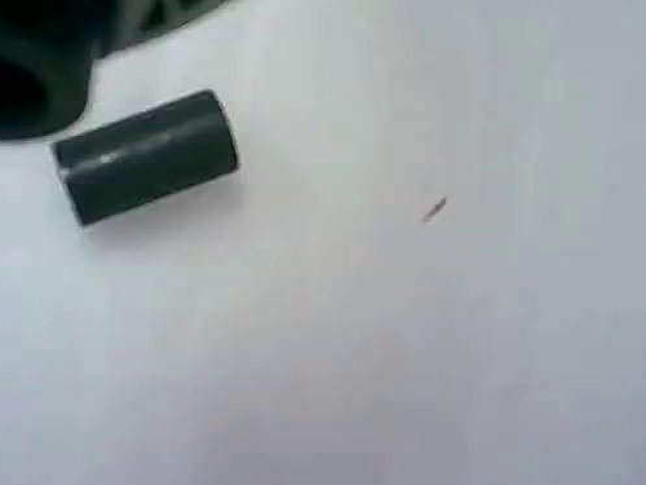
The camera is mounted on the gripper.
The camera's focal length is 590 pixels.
* **depth to the spot at (355, 86):** 28.6 cm
* **the spot at (153, 93) camera depth:** 28.2 cm
* **dist the spot at (246, 181) to the spot at (153, 93):** 6.4 cm
* **depth reading for the spot at (297, 199):** 28.4 cm
